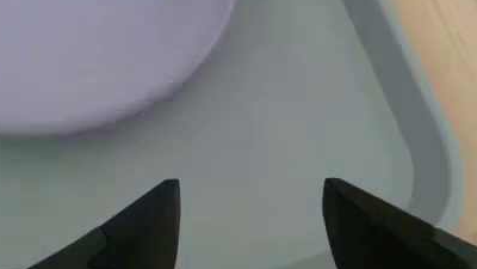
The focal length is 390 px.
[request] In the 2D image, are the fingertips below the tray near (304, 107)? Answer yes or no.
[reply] yes
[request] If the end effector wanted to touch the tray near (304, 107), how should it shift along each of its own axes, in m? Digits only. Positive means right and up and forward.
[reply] (0.051, -0.023, 0.153)
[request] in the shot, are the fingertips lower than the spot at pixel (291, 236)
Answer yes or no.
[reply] no
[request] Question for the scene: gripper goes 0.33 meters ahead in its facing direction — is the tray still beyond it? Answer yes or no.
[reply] no
